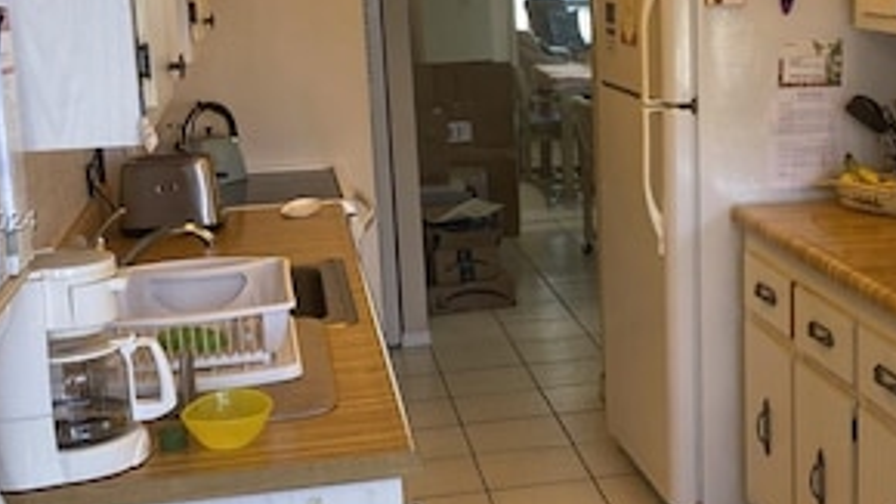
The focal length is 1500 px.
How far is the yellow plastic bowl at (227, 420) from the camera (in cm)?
221.9
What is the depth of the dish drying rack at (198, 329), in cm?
276.0
